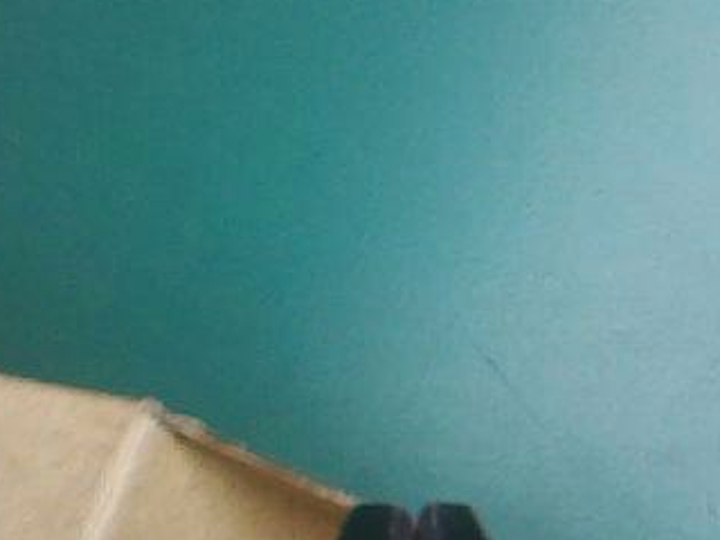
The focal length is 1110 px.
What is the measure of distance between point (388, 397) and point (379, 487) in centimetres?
3.0

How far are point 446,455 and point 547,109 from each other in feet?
0.405

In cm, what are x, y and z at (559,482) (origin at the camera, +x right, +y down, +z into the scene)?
(6.4, 6.8, 35.2)

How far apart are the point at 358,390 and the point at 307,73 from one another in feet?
0.383

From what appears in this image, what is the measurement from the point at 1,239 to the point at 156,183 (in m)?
0.061

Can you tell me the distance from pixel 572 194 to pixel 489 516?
0.362 feet

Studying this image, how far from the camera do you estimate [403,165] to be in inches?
15.25

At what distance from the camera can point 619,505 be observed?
0.347 metres

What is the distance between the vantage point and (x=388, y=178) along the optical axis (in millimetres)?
387

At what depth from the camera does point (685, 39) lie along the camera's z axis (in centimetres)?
37.7

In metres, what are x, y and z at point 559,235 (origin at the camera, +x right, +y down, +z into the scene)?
(0.067, -0.012, 0.371)

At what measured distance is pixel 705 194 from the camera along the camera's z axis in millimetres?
364

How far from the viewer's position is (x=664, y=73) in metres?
0.376

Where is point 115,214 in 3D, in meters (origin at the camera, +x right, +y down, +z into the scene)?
(-0.088, -0.020, 0.405)

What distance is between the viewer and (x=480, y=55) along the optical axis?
15.38 inches

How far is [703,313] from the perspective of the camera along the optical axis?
1.165 feet

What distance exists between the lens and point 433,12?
39.8 centimetres

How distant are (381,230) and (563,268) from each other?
6.4 cm
